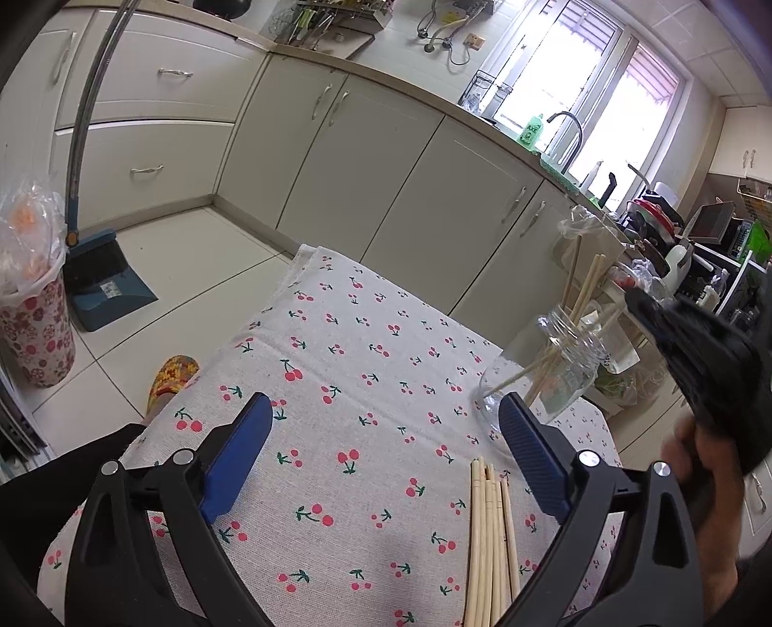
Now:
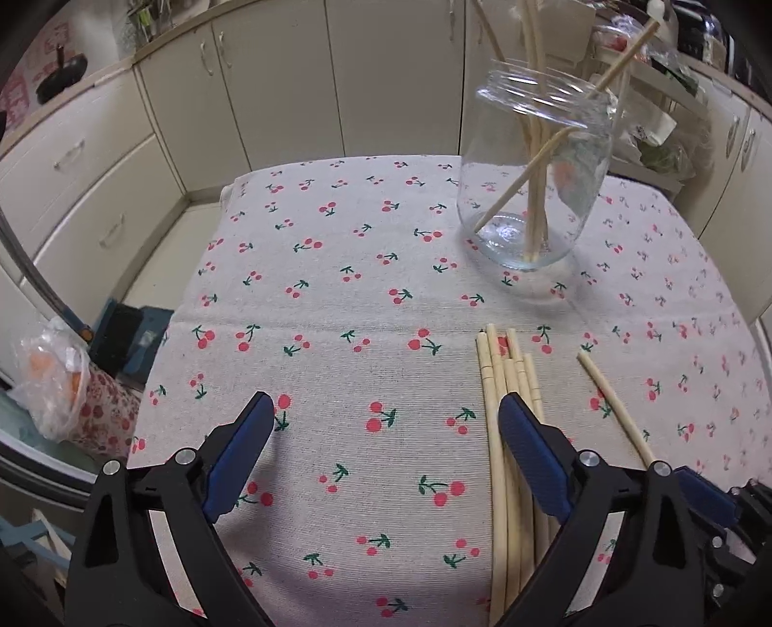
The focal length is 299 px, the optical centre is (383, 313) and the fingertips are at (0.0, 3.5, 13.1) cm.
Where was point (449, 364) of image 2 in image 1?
[455, 471]
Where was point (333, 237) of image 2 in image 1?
[396, 354]
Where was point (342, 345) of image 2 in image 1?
[398, 433]
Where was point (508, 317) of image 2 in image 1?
[488, 457]
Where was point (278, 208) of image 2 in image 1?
[358, 303]
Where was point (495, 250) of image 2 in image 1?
[490, 414]
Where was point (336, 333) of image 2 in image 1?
[394, 424]
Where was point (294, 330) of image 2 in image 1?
[366, 407]
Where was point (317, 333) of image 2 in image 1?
[382, 417]
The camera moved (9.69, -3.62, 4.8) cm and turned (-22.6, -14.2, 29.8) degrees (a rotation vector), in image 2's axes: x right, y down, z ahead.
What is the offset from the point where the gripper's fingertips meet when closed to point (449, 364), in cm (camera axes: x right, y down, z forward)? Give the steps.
In image 1: (455, 471)
Lens distortion: too large to triangulate
Depth by eye ≈ 13.9 cm
Right of the camera = (x - centre x) · depth / focal length = (449 - 383) · 13.9 / 299 = 3.1 cm
Down from the camera = (y - centre y) · depth / focal length = (364 - 313) · 13.9 / 299 = 2.4 cm
Offset = (right, down, depth) - fingertips = (3.1, 2.4, 13.9) - (0.0, 3.5, 13.1) = (3.1, -1.1, 0.8) cm
Between the fingers? maybe
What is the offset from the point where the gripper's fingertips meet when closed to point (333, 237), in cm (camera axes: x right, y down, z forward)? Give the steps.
In image 1: (396, 354)
Lens distortion: small
With the camera's turn undone = (396, 354) rotated by (22.6, 14.2, -29.8) degrees = (460, 205)
Parallax in x = 460 - 333 = 127 px
Pixels from centre = 460 - 383 = 77 px
Depth = (focal length · move right - pixels from centre · move ahead) / parallax = (299 · 9.69 - 77 · 4.8) / 127 = (2897.31 - 369.6) / 127 = 2527.71 / 127 = 19.9 cm
Right of the camera ≈ -3.5 cm
Down from the camera ≈ -5.3 cm
Offset = (right, down, depth) - fingertips = (-3.5, -5.3, 19.9) - (0.0, 3.5, 13.1) = (-3.5, -8.8, 6.8) cm
Between the fingers? no
